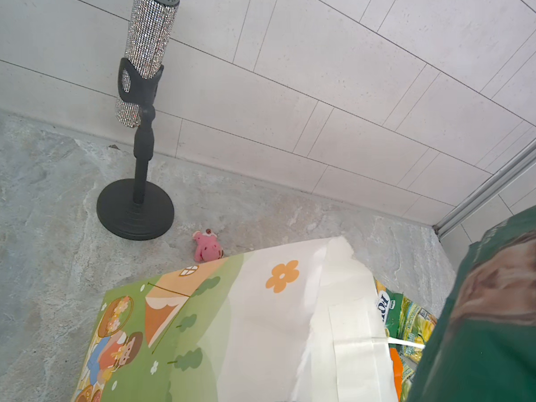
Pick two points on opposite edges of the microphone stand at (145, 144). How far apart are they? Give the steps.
True size ≈ 23.0 cm
Opposite edges: (130, 239), (158, 70)
Apparent size = sqrt((158 - 130)^2 + (239 - 70)^2) = 171 px
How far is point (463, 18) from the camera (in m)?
0.50
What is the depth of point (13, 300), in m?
0.36
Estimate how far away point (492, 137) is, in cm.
70.0
